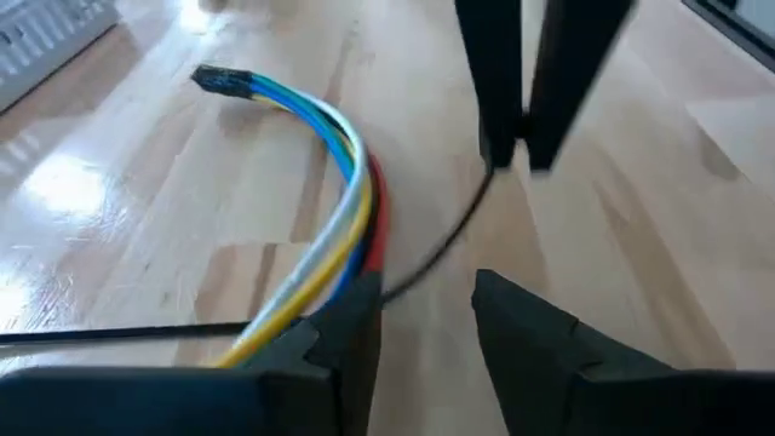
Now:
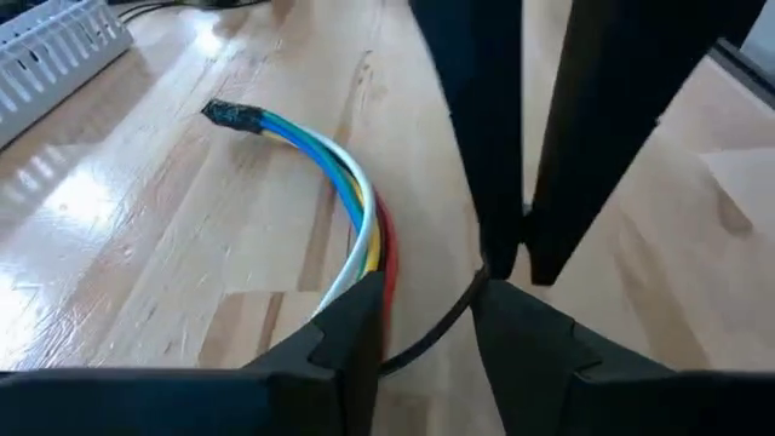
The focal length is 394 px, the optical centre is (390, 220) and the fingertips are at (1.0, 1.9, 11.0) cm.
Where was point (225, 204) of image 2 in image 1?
[217, 166]
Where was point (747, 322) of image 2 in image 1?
[731, 258]
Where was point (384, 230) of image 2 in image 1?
[375, 178]
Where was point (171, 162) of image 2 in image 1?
[161, 130]
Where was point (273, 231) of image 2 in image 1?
[265, 189]
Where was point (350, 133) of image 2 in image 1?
[340, 96]
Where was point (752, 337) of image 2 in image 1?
[739, 273]
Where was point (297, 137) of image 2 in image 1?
[288, 99]
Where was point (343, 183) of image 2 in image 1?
[334, 140]
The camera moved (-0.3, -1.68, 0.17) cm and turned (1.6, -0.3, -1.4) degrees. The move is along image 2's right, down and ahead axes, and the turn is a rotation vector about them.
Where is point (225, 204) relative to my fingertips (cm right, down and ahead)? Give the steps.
Match in image 1: (217, 166)
Lens distortion: small
Corrected for the turn = (217, 166) rotated by (-1.6, 0.3, 1.4) degrees = (221, 173)
Parallax in y = 173 − 204 = -31 px
Pixels from centre = 173 − 220 = -47 px
Depth = (focal length × move down − pixels from centre × move ahead) / parallax = (394 × (-1.68) − (-47) × 0.17) / (-31) = (-661.92 − (-7.99)) / (-31) = -653.93 / (-31) = 21.1 cm
Right of the camera = (x − centre x) × depth / focal length = (225 − 390) × 21.1 / 394 = -8.8 cm
Down from the camera = (y − centre y) × depth / focal length = (204 − 220) × 21.1 / 394 = -0.9 cm
From the fingertips = (right, down, depth) − fingertips = (-8.8, -0.9, 21.1) − (1.0, 1.9, 11.0) = (-9.8, -2.8, 10.1) cm
Between the fingers? no
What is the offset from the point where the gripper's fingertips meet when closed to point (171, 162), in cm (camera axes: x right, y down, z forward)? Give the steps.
Match in image 1: (161, 130)
Lens distortion: small
Corrected for the turn = (161, 130) rotated by (-1.6, 0.3, 1.4) degrees = (167, 136)
Parallax in y = 136 − 162 = -26 px
Pixels from centre = 136 − 220 = -84 px
Depth = (focal length × move down − pixels from centre × move ahead) / parallax = (394 × (-1.68) − (-84) × 0.17) / (-26) = (-661.92 − (-14.28)) / (-26) = -647.64 / (-26) = 24.9 cm
Right of the camera ≈ -14.0 cm
Down from the camera ≈ -3.7 cm
From the fingertips = (right, down, depth) − fingertips = (-14.0, -3.7, 24.9) − (1.0, 1.9, 11.0) = (-15.0, -5.6, 13.9) cm
Between the fingers? no
